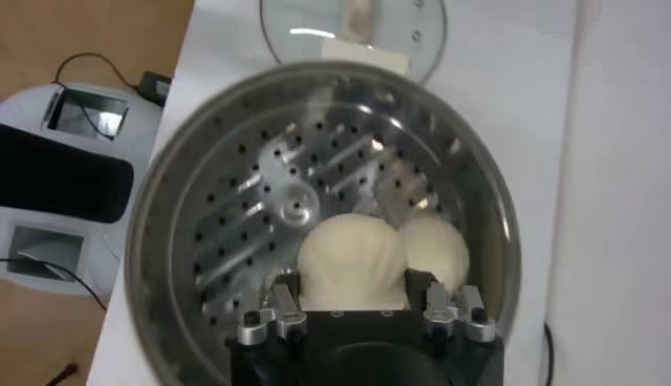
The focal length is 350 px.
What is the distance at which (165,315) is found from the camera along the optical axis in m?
0.272

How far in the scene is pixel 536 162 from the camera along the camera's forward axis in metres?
0.531

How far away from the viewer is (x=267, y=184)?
32.6cm

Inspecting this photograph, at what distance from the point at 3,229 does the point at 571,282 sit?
1241mm

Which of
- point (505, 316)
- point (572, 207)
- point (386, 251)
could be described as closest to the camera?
point (386, 251)

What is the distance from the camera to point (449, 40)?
53.2cm

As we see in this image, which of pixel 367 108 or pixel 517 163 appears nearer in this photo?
pixel 367 108

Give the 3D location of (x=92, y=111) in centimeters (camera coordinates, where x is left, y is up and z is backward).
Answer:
(70.3, 25.1, -98.0)

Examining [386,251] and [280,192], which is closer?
[386,251]

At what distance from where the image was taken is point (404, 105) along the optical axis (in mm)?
299

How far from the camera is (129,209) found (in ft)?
2.985

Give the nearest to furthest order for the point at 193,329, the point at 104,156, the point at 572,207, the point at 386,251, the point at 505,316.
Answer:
1. the point at 386,251
2. the point at 505,316
3. the point at 193,329
4. the point at 572,207
5. the point at 104,156

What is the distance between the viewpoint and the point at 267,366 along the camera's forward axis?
0.132 meters

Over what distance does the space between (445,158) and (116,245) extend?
0.915m

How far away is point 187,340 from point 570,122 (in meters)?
0.603

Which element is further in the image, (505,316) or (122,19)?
(122,19)

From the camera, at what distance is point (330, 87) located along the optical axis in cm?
30.1

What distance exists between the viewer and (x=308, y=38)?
50.3 centimetres

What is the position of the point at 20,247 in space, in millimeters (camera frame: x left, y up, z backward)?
(818, -122, -880)

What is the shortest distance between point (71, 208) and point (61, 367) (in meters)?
0.564

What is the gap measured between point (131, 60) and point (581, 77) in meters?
1.323

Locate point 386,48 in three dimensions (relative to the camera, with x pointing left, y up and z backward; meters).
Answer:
(-0.071, 0.222, -0.509)

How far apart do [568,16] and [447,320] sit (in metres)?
0.645
